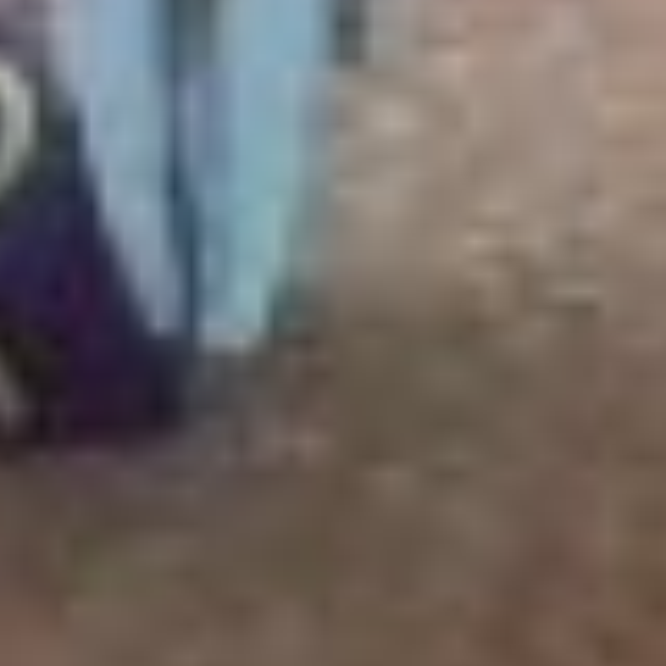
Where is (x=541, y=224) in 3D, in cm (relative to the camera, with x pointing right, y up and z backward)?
(2.3, 1.2, -19.8)

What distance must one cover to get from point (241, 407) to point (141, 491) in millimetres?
14

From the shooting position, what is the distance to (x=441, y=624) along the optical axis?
6.82 inches

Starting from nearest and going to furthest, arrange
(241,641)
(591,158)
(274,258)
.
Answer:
(241,641) → (591,158) → (274,258)

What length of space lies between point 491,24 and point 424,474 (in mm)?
63

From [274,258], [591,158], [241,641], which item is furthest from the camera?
[274,258]

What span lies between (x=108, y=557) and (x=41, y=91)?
0.083m

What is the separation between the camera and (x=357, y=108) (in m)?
0.212

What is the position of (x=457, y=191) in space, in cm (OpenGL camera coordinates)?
(1.4, 1.6, -20.2)

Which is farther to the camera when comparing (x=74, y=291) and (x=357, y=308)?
(x=74, y=291)

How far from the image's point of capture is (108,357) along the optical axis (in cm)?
25.4

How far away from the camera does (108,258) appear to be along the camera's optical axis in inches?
9.28

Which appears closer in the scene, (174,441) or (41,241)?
(174,441)

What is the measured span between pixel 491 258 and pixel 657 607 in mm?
45

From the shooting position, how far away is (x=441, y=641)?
0.565 feet

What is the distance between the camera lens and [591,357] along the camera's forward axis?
0.187 metres

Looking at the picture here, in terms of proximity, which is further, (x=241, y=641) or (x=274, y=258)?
(x=274, y=258)

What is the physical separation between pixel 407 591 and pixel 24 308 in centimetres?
8.6

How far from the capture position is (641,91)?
0.206m

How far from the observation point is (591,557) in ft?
0.573

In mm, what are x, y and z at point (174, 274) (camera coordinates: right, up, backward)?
(-21, 8, -231)

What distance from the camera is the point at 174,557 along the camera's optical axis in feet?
0.597
